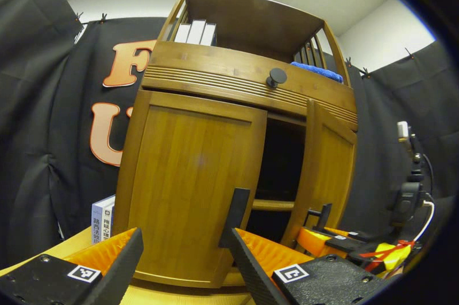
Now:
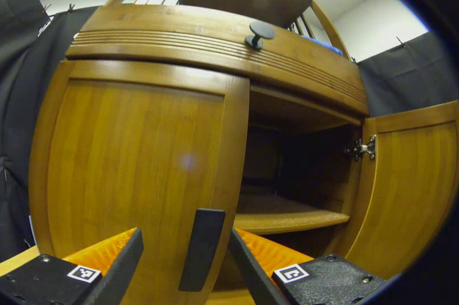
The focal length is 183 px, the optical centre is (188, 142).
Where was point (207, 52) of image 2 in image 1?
[239, 91]
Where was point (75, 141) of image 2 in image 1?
[157, 148]
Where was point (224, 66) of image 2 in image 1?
[251, 102]
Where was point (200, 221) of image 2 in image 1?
[234, 196]
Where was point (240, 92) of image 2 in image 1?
[261, 120]
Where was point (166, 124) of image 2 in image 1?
[216, 139]
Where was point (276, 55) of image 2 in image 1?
[286, 91]
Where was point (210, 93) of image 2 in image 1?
[241, 120]
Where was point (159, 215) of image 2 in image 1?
[209, 193]
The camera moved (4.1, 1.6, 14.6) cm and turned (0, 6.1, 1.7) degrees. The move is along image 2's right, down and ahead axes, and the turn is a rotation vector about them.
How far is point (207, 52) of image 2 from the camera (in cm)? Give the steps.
Same point in image 1: (239, 91)
Lens distortion: too large to triangulate
Depth ≈ 21.7 cm
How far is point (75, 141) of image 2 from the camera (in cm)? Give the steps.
Same point in image 1: (157, 148)
Lens distortion: too large to triangulate
Depth ≈ 19.3 cm
